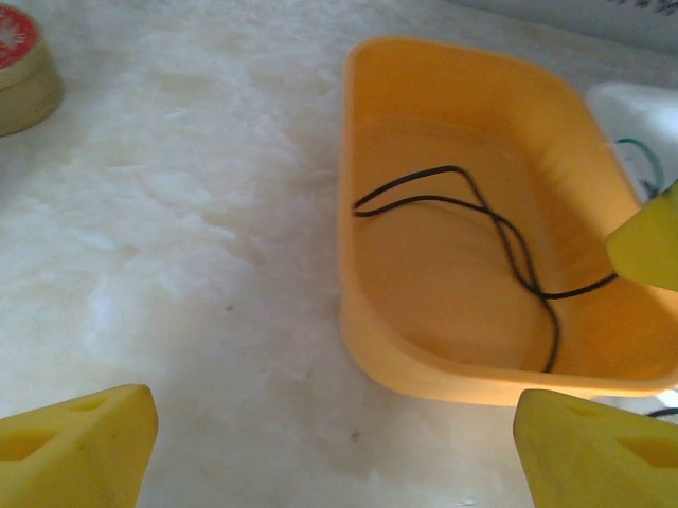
lateral and vertical gripper move to the white tray @ (636, 110) (millimetres; positive means left and up): -225, +35
the white tray @ (636, 110) distance from lens (millimetres): 309
the orange tray @ (366, 318) left/right of gripper: right
